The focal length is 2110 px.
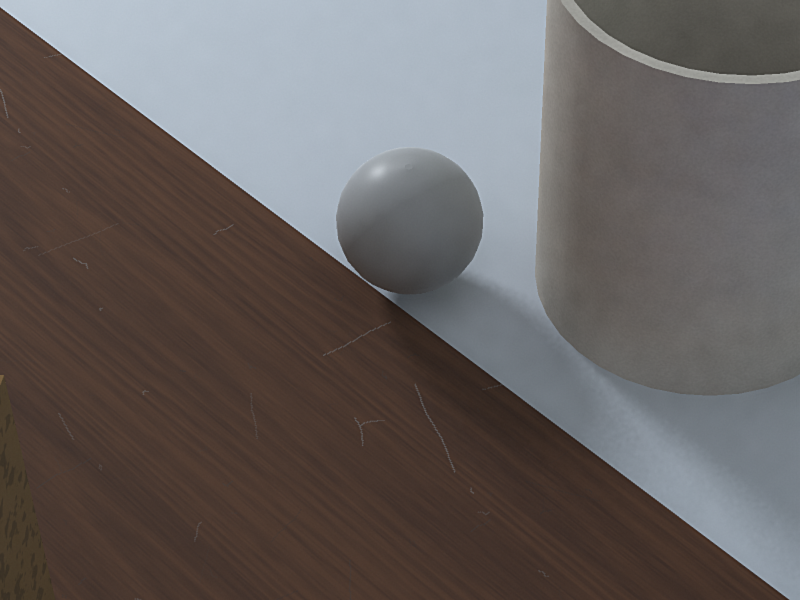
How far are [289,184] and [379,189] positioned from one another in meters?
0.065

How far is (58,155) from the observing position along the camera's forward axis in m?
0.621

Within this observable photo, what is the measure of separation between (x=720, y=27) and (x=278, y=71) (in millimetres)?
145

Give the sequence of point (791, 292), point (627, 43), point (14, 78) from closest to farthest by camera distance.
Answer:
1. point (791, 292)
2. point (627, 43)
3. point (14, 78)

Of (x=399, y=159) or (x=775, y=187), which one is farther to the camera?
(x=399, y=159)

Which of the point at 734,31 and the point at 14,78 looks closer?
the point at 734,31

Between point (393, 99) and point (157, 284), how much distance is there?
10.2 centimetres

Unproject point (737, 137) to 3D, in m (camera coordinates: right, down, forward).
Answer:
(0.078, -0.038, 0.489)

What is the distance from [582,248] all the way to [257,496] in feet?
0.341

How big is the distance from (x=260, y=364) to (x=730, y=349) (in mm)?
124

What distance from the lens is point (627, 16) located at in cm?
56.6

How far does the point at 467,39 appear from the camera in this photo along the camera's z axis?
65.8cm

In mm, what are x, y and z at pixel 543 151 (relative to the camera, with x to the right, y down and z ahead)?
(37, -38, 546)

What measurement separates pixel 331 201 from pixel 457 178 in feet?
0.196

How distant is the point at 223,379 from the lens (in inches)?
22.03

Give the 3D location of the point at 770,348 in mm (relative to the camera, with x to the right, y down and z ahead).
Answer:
(96, 13, 545)

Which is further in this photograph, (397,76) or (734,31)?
(397,76)

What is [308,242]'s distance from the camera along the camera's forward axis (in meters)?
0.595

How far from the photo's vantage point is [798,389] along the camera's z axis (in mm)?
556

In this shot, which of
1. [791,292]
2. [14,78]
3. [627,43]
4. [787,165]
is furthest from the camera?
[14,78]

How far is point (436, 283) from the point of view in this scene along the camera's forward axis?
56.4 centimetres

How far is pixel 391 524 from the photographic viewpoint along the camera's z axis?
526mm

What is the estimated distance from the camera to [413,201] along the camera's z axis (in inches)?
21.72
